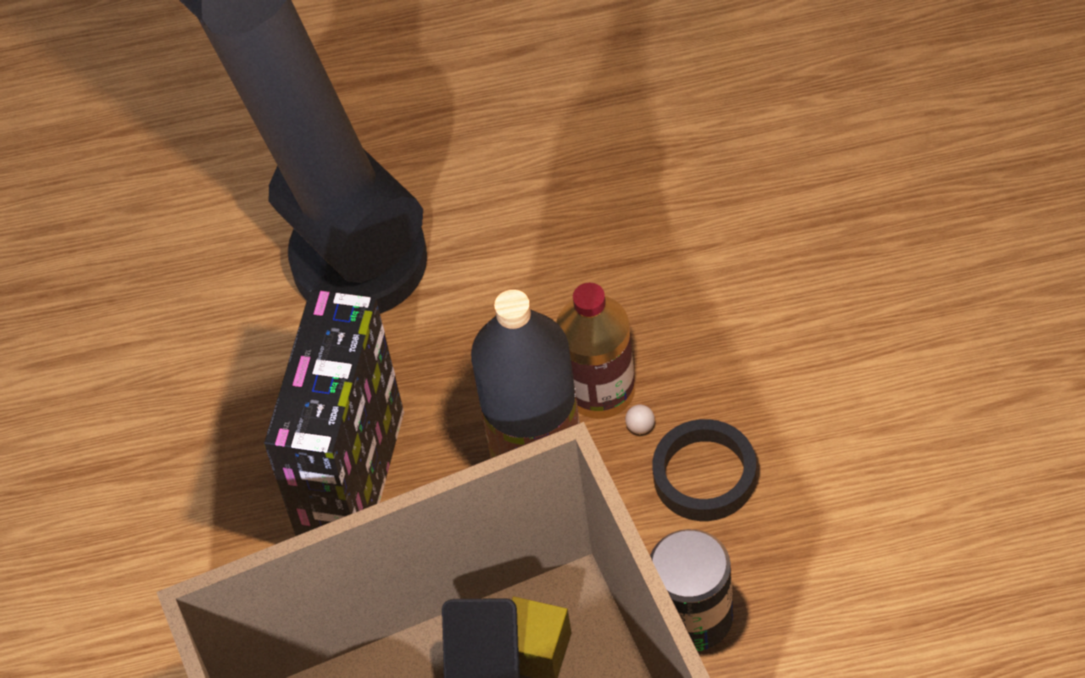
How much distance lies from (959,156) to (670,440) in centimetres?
45.3

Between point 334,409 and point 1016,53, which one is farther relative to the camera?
point 1016,53

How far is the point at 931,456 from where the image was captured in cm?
259.2

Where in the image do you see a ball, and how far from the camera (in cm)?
(639, 419), 261.0 cm

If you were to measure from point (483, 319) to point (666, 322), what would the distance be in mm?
184

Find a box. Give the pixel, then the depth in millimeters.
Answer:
(335, 413), 2429 millimeters

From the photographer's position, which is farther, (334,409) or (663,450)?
(663,450)

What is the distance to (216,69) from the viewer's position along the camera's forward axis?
2.916 meters

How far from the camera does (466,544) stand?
2.454 meters

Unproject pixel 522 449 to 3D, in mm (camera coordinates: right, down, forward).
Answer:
(-17, 97, 2379)

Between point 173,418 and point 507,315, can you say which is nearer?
point 507,315

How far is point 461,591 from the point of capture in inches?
99.29

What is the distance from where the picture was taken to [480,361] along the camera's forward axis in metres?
2.402

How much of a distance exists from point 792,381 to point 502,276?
1.044 ft

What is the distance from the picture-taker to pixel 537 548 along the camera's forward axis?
2513 millimetres

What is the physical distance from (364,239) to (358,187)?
2.29 inches

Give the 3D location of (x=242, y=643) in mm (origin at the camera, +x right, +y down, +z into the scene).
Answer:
(-269, 274, 2437)

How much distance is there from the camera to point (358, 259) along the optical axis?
2.648m

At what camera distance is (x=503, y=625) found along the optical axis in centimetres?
243.4
